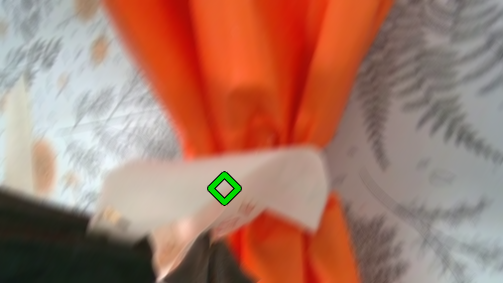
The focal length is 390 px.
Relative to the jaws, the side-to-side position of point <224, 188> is 0.4 centimetres right.
